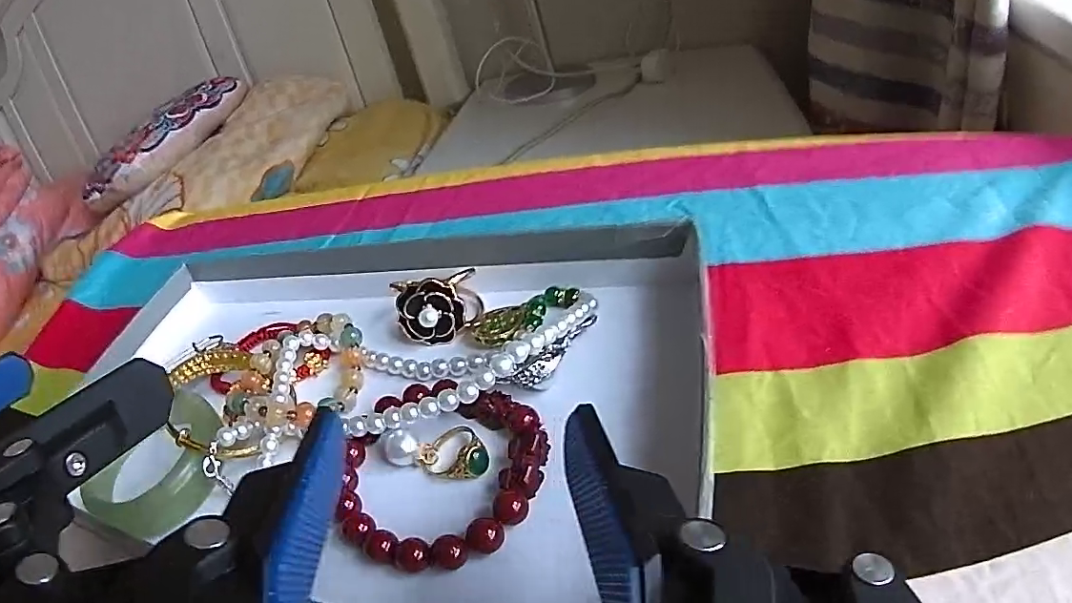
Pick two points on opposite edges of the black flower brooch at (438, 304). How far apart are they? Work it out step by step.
Physical size ≈ 2.9 cm
Endpoints: (433, 277), (446, 343)
Size in pixels = √((446 - 433)² + (343 - 277)²) = 67 px
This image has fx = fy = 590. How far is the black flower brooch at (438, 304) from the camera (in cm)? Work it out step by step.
Depth = focal length × physical size / size in pixels = 590 × 2.9 / 67 = 25.5 cm
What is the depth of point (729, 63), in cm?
80.5
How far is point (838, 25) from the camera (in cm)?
54.2
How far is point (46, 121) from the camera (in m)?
1.381
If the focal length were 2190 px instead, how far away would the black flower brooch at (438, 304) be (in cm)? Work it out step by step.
Depth = focal length × physical size / size in pixels = 2190 × 2.9 / 67 = 94.8 cm
